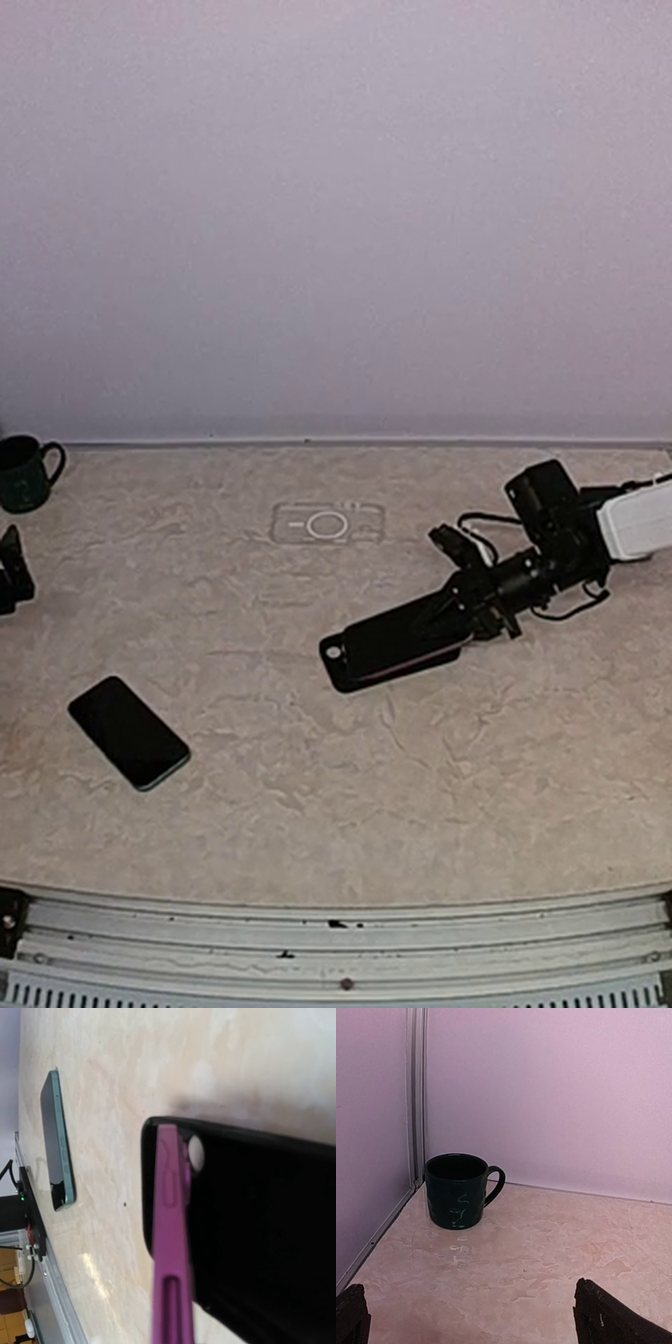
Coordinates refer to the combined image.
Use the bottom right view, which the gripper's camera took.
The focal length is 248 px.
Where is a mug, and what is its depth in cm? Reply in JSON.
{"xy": [456, 1191], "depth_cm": 31.3}
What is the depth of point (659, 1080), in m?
0.35
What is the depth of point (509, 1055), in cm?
40.2
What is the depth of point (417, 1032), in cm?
39.5
